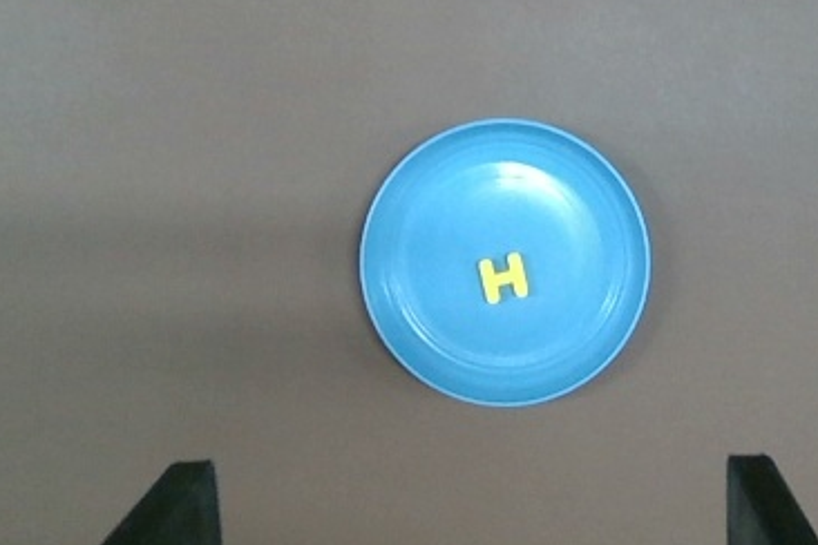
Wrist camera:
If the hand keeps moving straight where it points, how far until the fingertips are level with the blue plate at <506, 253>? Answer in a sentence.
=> To be level with the blue plate at <506, 253>, the gripper must still advance 43.8 centimeters.
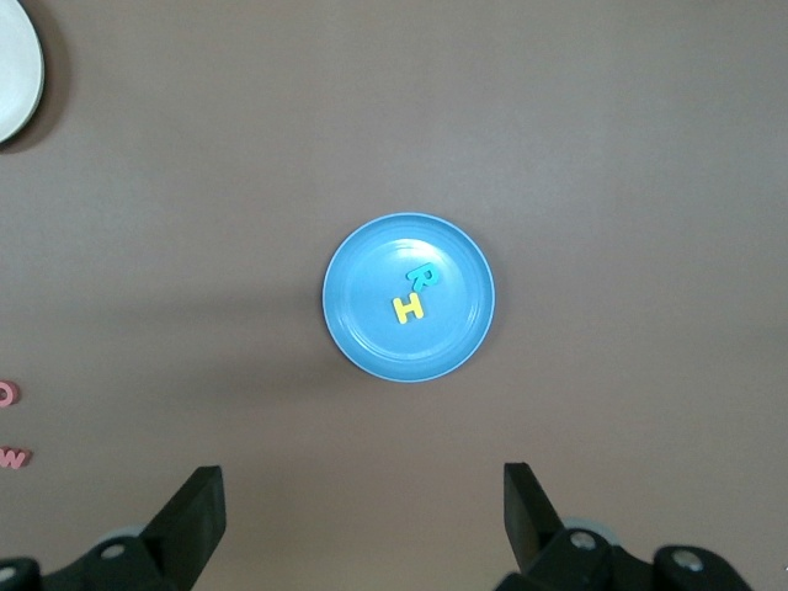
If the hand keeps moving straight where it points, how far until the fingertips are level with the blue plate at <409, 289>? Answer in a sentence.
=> To be level with the blue plate at <409, 289>, the gripper must still advance 40.5 centimeters.
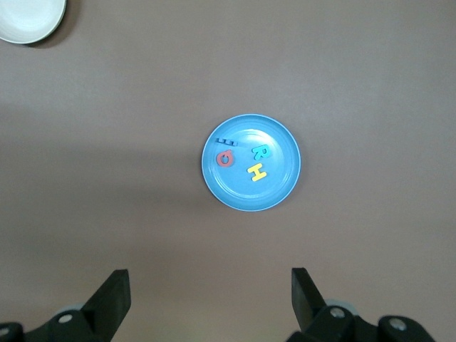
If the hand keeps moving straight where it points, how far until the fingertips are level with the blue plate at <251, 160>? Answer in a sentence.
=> To be level with the blue plate at <251, 160>, the gripper must still advance 41.1 centimeters.
